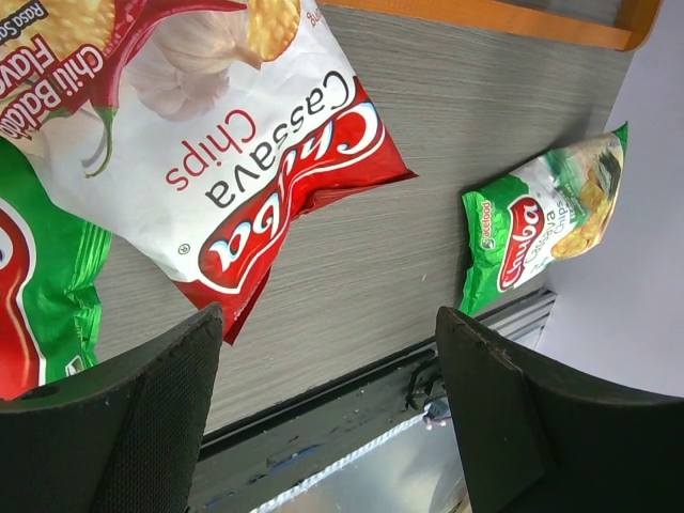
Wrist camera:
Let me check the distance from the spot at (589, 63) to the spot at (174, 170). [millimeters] My estimate is 537 mm.
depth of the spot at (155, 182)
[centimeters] About 15.5 cm.
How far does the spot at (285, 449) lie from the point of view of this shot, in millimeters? Roughly 431 mm from the viewpoint.
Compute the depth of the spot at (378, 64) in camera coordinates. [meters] It's 0.303 m away.
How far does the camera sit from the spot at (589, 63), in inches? 19.7 in or so.
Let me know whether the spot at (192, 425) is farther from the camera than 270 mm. Nope
